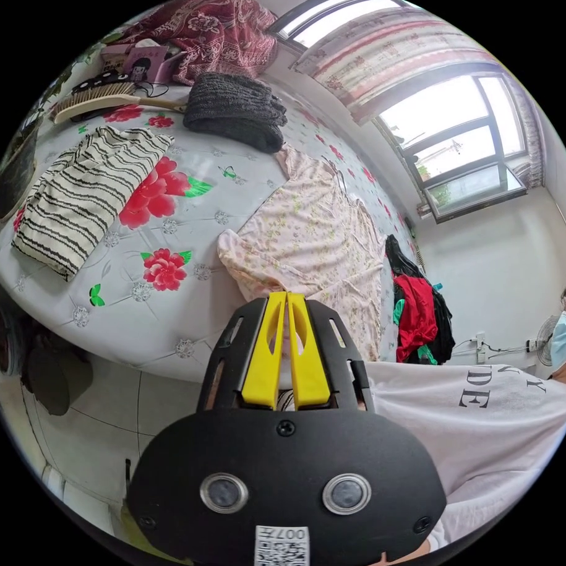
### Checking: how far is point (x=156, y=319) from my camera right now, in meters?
Approximately 0.220 m.

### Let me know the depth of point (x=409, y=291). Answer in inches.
Approximately 31.7 in.

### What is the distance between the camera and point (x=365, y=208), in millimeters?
Approximately 889 mm.

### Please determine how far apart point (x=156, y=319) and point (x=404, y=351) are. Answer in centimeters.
Approximately 98.7 cm.

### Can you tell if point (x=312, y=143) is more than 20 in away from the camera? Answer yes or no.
Yes.

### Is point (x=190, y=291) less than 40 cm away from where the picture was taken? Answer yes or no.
Yes.

